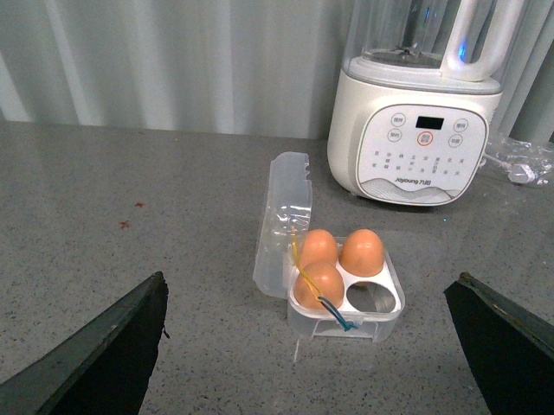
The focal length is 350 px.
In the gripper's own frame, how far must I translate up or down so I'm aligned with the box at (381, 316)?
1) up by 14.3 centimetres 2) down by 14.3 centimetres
2
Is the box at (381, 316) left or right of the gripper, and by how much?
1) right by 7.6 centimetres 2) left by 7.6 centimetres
1
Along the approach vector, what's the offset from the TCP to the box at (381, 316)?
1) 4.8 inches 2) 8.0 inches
1
